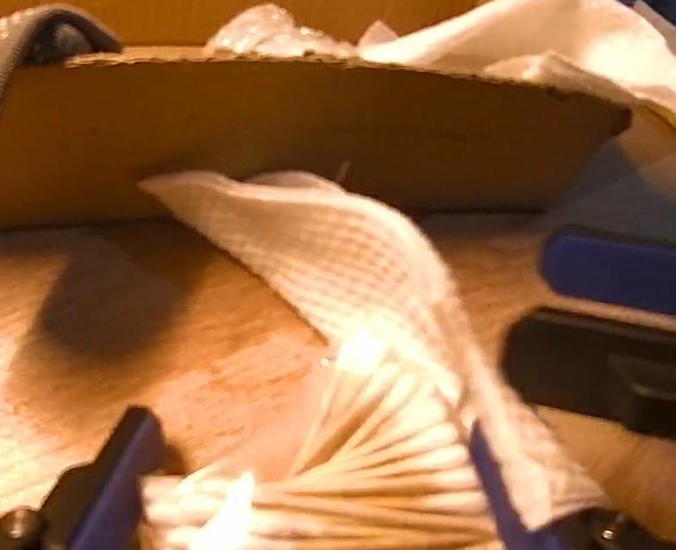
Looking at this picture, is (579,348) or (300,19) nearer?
(579,348)

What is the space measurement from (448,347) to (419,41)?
109 mm

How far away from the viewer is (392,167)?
16.9 cm

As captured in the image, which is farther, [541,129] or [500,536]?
[541,129]

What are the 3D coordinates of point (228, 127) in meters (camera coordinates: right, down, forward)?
(-0.028, -0.039, 0.133)

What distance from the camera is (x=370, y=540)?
0.295 ft

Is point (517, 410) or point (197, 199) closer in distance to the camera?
point (517, 410)

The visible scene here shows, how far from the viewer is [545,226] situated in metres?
0.217

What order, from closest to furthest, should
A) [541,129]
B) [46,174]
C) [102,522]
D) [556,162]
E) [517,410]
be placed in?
[102,522]
[517,410]
[46,174]
[541,129]
[556,162]

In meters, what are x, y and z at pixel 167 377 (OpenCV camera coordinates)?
(-0.045, 0.027, 0.132)

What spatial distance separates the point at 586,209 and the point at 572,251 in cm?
13.4

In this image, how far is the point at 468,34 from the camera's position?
0.164 metres

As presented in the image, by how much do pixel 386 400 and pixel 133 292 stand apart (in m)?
0.081

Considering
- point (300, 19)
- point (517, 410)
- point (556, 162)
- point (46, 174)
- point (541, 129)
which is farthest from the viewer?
point (300, 19)

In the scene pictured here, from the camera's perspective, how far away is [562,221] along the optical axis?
0.731 feet

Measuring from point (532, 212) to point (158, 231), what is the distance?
15.6 centimetres

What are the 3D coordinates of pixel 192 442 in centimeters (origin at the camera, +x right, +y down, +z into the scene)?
(-3.6, 4.2, 12.4)

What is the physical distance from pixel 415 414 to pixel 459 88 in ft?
0.296

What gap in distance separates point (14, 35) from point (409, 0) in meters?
0.211

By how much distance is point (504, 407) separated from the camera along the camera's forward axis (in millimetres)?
98

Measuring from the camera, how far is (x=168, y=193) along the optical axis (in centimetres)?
14.5

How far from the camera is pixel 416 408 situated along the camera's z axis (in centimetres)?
11.0

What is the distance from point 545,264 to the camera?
125 mm
